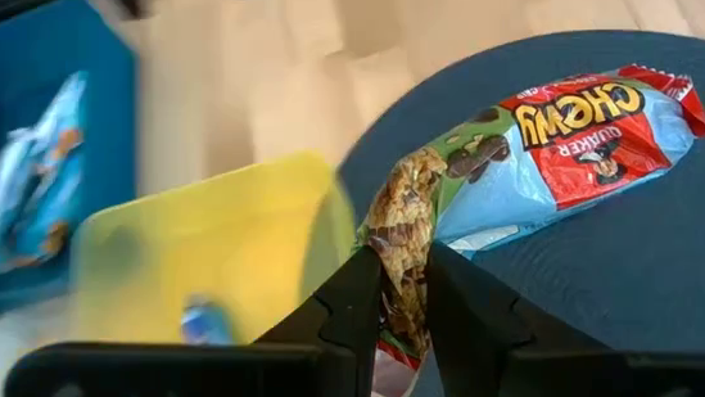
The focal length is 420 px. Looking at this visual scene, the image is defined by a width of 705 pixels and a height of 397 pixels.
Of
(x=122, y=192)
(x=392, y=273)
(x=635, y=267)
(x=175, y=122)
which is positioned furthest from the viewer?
(x=175, y=122)

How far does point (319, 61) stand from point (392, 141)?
104 mm

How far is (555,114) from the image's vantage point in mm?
112

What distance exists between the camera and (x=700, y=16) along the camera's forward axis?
28.5 cm

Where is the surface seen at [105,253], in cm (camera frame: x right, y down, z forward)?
(-17.7, 4.0, 29.5)

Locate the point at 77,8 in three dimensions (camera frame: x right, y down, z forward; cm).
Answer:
(-24.6, -17.0, 36.4)

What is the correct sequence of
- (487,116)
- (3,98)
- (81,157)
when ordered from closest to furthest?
1. (487,116)
2. (81,157)
3. (3,98)

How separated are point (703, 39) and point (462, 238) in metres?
0.29

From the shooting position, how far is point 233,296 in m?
0.31

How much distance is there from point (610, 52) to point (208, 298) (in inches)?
13.55

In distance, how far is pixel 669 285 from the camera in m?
0.24

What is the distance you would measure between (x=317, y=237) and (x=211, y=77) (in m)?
0.19

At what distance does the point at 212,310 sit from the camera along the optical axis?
0.30m

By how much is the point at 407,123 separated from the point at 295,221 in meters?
0.11

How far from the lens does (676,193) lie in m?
0.26

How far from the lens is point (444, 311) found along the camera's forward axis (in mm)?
82

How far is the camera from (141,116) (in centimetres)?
38.9

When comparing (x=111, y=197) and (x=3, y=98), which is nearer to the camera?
(x=111, y=197)

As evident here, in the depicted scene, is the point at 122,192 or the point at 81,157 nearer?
the point at 81,157

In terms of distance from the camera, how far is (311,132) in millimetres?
337

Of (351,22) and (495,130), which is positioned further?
(351,22)

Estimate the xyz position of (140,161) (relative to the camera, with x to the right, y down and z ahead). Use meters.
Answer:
(-0.193, -0.034, 0.374)

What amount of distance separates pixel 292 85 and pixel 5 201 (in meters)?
0.28
